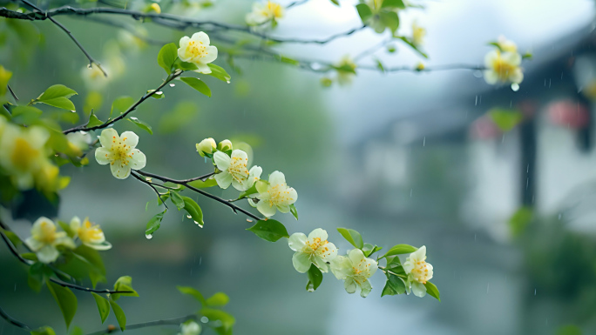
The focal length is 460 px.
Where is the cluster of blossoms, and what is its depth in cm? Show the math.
Position in the image: (353, 263)
Edge pixels: (290, 247), (430, 278)
Apparent size = √((430 − 290)² + (278 − 247)²) = 143 px
Actual size ≈ 9.0 cm
Distance = focal length × actual size / apparent size = 460 × 9.0 / 143 = 29.0 cm
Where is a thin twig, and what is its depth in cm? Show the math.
Position in the image: (200, 192)
Edge pixels: (138, 170), (262, 218)
Apparent size = √((262 − 138)² + (218 − 170)²) = 133 px
Actual size ≈ 8.6 cm
Distance = focal length × actual size / apparent size = 460 × 8.6 / 133 = 29.7 cm
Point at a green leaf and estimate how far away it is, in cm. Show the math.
Position in the image: (64, 300)
Edge pixels: (49, 280), (71, 320)
Apparent size = √((71 − 49)² + (320 − 280)²) = 46 px
Actual size ≈ 2.6 cm
Distance = focal length × actual size / apparent size = 460 × 2.6 / 46 = 26.0 cm
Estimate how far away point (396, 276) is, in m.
0.30
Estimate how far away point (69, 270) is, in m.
0.24
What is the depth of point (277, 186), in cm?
27.9
